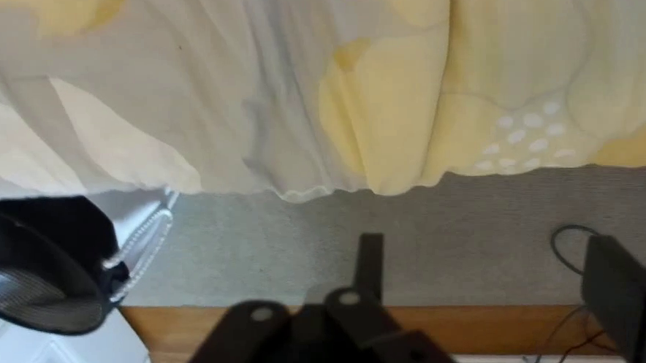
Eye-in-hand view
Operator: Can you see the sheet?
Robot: Yes.
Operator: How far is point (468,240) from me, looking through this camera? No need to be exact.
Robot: 155 centimetres.
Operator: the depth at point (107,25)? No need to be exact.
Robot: 51 centimetres.
